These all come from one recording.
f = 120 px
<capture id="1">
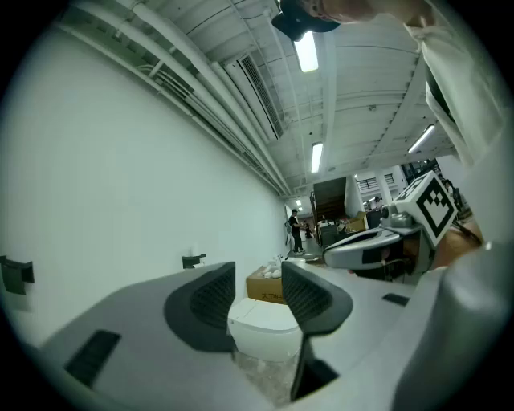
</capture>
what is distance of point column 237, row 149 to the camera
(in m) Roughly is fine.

About 1.8 m

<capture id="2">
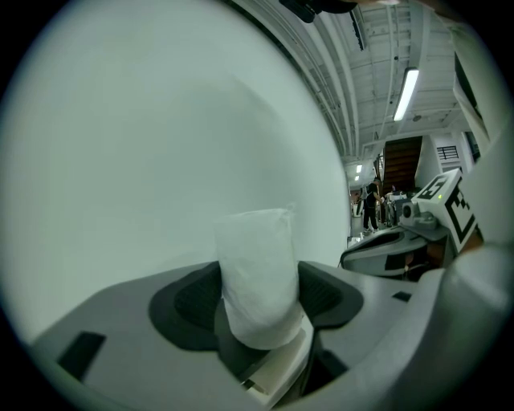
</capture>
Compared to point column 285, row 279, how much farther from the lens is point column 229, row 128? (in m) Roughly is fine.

About 0.1 m

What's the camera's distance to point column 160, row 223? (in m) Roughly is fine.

About 0.1 m

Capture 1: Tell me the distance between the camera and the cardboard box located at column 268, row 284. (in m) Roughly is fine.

About 1.2 m

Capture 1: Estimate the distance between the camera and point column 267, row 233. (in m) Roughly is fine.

About 2.5 m

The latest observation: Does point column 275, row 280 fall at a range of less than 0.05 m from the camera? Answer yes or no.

No

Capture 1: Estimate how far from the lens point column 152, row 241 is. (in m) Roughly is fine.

About 0.6 m

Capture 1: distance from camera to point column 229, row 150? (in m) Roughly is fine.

About 1.7 m

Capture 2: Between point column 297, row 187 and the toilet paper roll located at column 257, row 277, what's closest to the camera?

The toilet paper roll located at column 257, row 277

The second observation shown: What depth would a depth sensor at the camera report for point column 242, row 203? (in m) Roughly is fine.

About 0.2 m

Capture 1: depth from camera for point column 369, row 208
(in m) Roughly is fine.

About 3.5 m

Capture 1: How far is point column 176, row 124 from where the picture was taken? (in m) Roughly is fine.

About 0.9 m

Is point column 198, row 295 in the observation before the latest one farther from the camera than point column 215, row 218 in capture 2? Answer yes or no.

No

